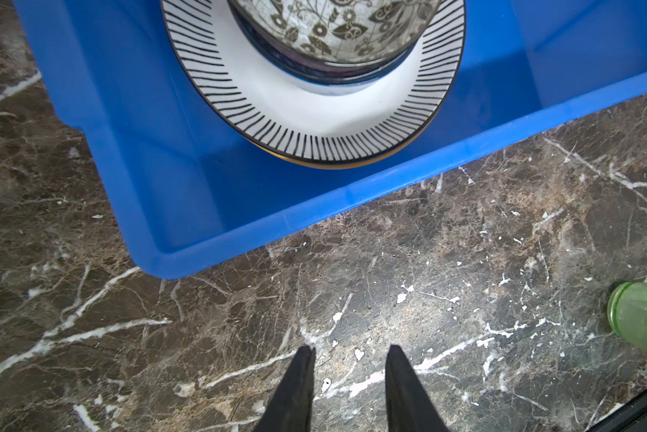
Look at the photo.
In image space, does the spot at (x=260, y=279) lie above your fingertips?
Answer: yes
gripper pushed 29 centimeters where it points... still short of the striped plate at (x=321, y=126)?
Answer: no
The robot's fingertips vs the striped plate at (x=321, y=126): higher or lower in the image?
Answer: lower
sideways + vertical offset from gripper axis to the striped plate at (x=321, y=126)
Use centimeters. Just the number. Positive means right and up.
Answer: -1.8, 6.4
